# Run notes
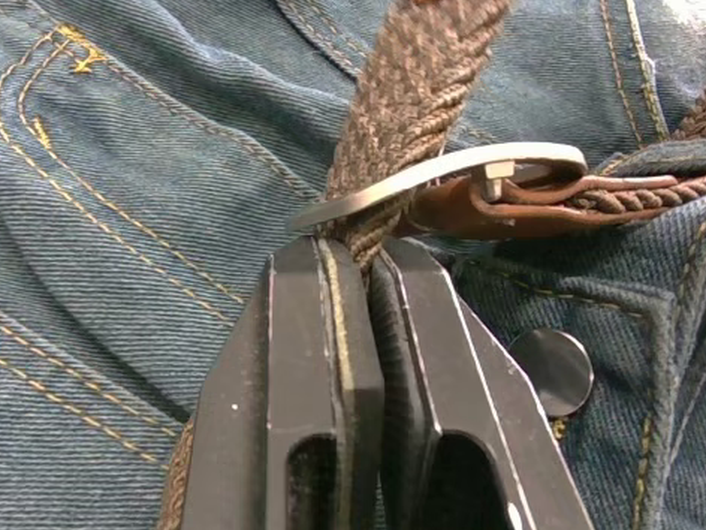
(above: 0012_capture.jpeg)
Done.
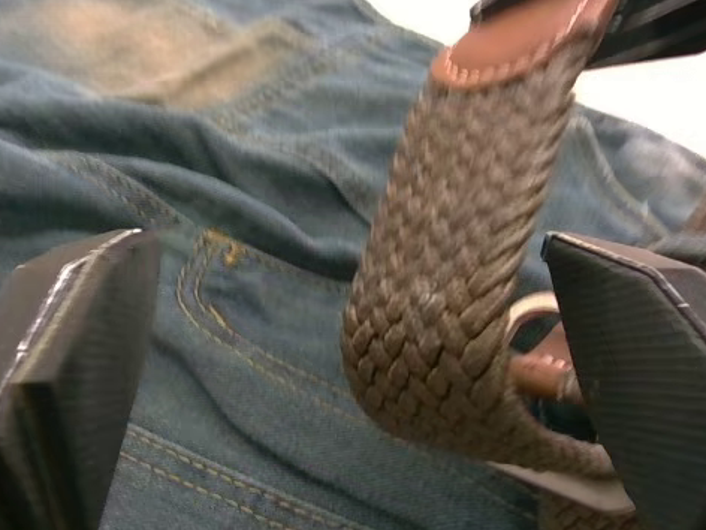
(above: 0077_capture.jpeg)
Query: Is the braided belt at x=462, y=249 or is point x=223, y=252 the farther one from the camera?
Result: point x=223, y=252
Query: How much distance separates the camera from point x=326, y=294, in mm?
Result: 226 mm
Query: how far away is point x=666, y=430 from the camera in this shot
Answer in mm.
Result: 74 mm
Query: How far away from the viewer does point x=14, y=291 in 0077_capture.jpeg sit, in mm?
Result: 68 mm
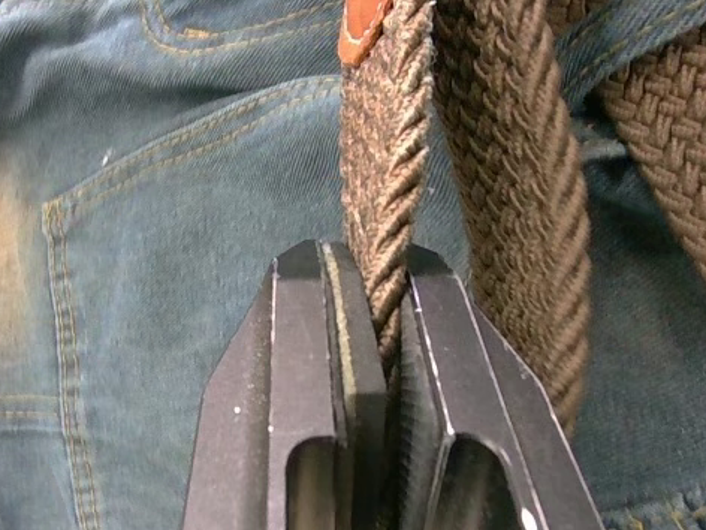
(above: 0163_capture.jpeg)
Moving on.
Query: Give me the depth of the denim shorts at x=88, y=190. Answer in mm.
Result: 234 mm
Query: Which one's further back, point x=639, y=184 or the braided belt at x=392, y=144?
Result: point x=639, y=184
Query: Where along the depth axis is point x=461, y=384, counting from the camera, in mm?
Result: 64 mm
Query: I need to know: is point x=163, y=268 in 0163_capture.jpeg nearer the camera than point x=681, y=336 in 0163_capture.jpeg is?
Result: no
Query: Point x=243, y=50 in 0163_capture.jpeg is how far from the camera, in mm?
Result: 197 mm
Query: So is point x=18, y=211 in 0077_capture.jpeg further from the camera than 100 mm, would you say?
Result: yes
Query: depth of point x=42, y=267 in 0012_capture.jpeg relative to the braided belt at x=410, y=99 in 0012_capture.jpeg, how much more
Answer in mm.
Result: 43 mm
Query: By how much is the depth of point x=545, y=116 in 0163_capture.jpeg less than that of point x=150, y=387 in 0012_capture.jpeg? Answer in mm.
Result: 27 mm
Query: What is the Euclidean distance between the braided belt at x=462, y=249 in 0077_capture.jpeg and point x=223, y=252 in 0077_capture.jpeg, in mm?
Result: 146 mm
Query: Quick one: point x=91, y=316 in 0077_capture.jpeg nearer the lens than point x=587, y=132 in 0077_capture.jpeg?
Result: yes
